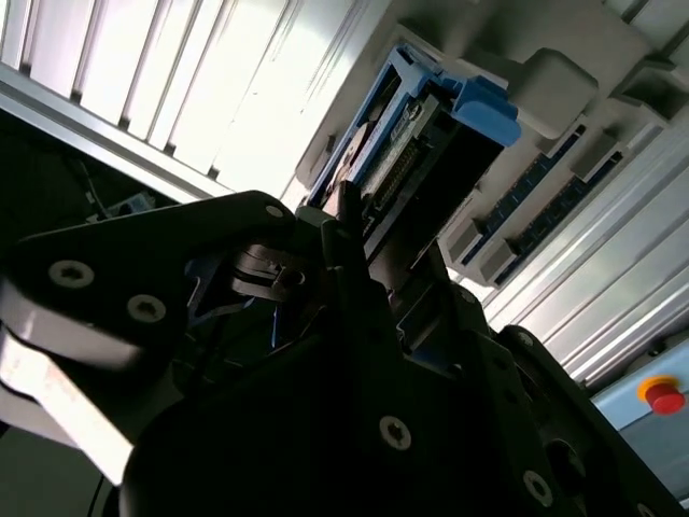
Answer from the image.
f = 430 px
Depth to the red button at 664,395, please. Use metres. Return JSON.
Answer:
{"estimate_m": 0.394}
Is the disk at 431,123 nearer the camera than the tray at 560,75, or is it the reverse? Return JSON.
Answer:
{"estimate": "disk"}
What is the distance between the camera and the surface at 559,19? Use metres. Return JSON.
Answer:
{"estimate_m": 0.288}
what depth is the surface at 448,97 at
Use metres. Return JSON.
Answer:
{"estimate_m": 0.130}
